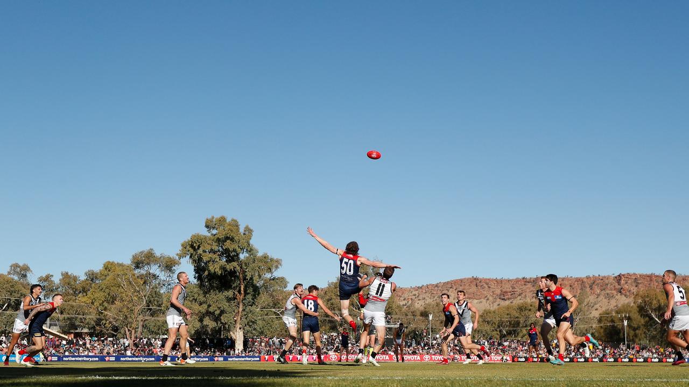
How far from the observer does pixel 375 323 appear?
16.8 m

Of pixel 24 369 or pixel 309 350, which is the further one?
pixel 309 350

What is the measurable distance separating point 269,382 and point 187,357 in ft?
33.6

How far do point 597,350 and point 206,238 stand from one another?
1727 inches

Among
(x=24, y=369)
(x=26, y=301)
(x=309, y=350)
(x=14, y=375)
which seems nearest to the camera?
(x=14, y=375)

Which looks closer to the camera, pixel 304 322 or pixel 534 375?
pixel 534 375

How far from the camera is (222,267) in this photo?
66.2m

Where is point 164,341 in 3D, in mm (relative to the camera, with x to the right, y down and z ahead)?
(-19267, 15811, 71188)

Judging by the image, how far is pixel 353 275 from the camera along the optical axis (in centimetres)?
1717

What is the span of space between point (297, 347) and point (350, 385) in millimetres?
59478

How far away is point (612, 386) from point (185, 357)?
12.7m

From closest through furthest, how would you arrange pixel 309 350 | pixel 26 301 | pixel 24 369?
pixel 24 369 < pixel 26 301 < pixel 309 350

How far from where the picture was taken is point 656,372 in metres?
13.7

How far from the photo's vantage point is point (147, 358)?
1688 inches

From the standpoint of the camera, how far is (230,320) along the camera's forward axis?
213 feet

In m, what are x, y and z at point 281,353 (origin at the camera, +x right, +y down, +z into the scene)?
(-1.94, 4.93, 20.42)

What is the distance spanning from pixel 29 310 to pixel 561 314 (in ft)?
47.9

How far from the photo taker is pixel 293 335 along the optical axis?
20734mm

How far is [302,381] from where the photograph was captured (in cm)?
938

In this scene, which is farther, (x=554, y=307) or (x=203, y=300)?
(x=203, y=300)

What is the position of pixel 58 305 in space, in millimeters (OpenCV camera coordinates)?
(-7936, 3098, 18453)

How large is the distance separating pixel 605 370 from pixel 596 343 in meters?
11.1

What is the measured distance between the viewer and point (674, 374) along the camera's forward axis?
1197cm
